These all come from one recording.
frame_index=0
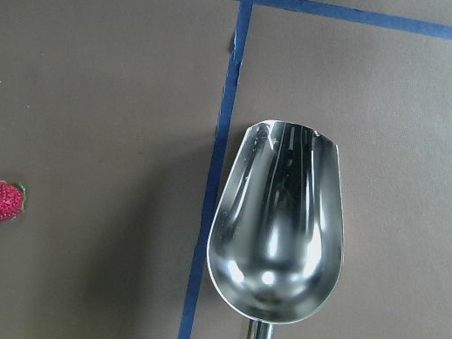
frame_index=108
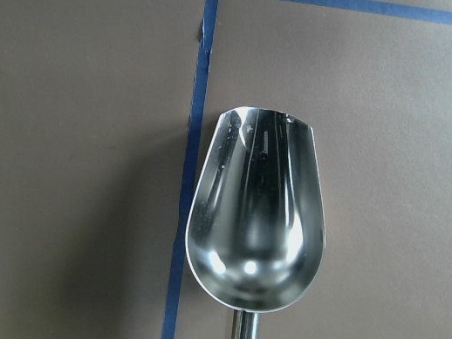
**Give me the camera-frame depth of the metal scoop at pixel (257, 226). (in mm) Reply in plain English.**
Around 298 mm.

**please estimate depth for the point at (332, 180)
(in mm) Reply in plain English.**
The depth is 327 mm.

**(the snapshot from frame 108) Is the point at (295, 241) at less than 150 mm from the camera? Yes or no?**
No

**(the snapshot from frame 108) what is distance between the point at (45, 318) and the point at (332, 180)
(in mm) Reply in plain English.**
Around 251 mm, point to point.

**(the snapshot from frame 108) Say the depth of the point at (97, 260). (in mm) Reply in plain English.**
That's 314 mm.

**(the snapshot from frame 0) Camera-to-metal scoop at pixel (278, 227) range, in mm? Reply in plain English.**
I'd say 304 mm.

